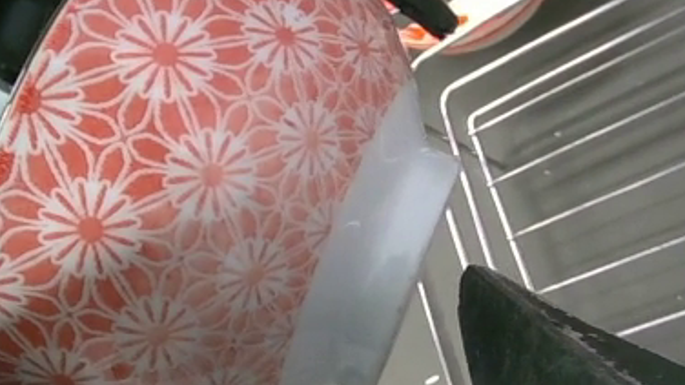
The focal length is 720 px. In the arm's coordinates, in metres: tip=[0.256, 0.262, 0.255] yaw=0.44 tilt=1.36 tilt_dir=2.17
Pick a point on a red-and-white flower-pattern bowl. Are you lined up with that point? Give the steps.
Red-and-white flower-pattern bowl: at (214, 190)
Where the gripper would land if lowered vertically: (246, 283)
Error right in the picture ≈ 0.028 m (as if seen from straight overhead; perspective puts the point's pixel left of the landing spot)
Error up in the picture ≈ -0.003 m
Picture right, in the arm's axes = (cos(yaw), sin(yaw)) = (cos(0.44), sin(0.44)) = (0.905, 0.426)
Picture up, in the arm's axes = (-sin(yaw), cos(yaw)) = (-0.426, 0.905)
Move = error right * picture right + error up * picture up = 0.028 * (0.905, 0.426) + (-0.003) * (-0.426, 0.905) = (0.027, 0.009) m
New position = tip + move = (0.256, 0.262) + (0.027, 0.009) = (0.283, 0.271) m
Length of the move = sqrt(0.027^2 + 0.009^2) = 0.028 m
Lined up (within 0.02 m)? 0.028 >= 0.02, so no
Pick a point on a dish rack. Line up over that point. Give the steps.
Dish rack: at (651, 143)
Where the gripper would land if lowered vertically: (246, 283)
Error right in the picture ≈ 0.068 m
Error up in the picture ≈ 0.118 m
Picture right, in the arm's axes = (cos(yaw), sin(yaw)) = (cos(0.44), sin(0.44)) = (0.905, 0.426)
Picture up, in the arm's axes = (-sin(yaw), cos(yaw)) = (-0.426, 0.905)
Move = error right * picture right + error up * picture up = 0.068 * (0.905, 0.426) + 0.118 * (-0.426, 0.905) = (0.011, 0.136) m
New position = tip + move = (0.256, 0.262) + (0.011, 0.136) = (0.267, 0.398) m
Length of the move = sqrt(0.011^2 + 0.136^2) = 0.136 m
Lined up to begin with (within 0.02 m)? 0.136 >= 0.02, so no
